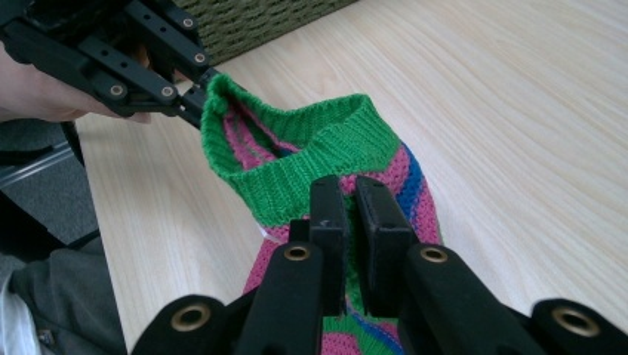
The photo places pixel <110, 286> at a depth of 14 in.
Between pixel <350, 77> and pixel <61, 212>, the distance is 47 in.
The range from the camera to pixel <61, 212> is 43 in.
